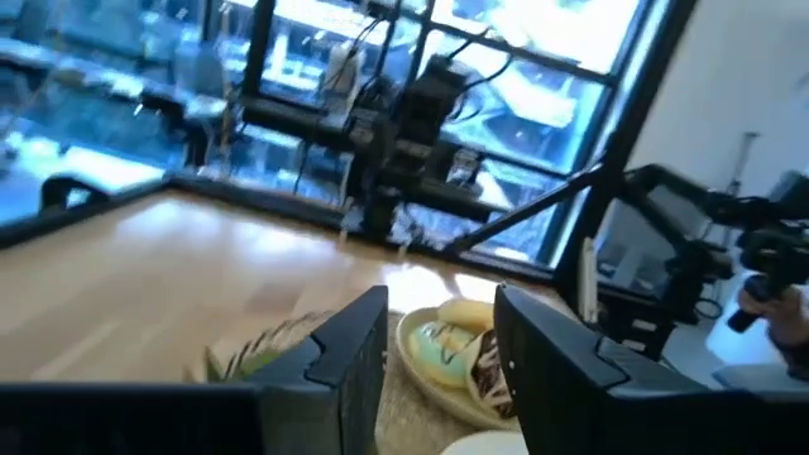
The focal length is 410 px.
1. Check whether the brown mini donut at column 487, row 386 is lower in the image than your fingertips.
Yes.
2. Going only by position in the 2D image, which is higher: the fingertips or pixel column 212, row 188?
Pixel column 212, row 188.
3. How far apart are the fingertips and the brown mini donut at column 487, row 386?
299 millimeters.
